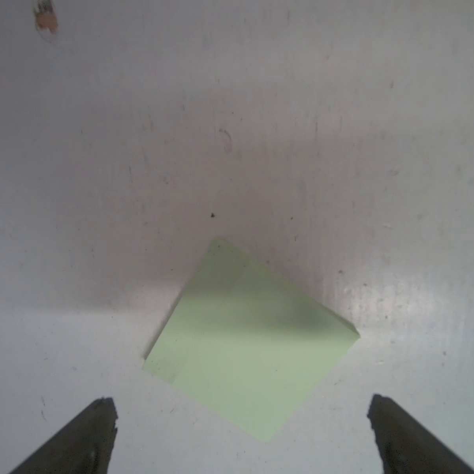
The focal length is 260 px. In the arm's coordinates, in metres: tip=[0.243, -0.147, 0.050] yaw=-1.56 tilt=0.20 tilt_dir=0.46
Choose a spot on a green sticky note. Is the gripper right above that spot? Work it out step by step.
Green sticky note: at (248, 344)
Going straight down, the gripper lands at: (232, 332)
Error right in the picture ~ 0.008 m
Error up in the picture ~ -0.007 m
Picture right, in the arm's axes = (cos(yaw), sin(yaw)) = (cos(-1.56), sin(-1.56)) = (0.011, -1.000)
Picture up, in the arm's axes = (-sin(yaw), cos(yaw)) = (1.000, 0.011)
Move = error right * picture right + error up * picture up = 0.008 * (0.011, -1.000) + (-0.007) * (1.000, 0.011) = (-0.007, -0.008) m
New position = tip + move = (0.243, -0.147) + (-0.007, -0.008) = (0.236, -0.155) m
Length of the move = sqrt((-0.007)**2 + (-0.008)**2) = 0.011 m
Lined up (within 0.02 m)? 0.011 < 0.02, so yes
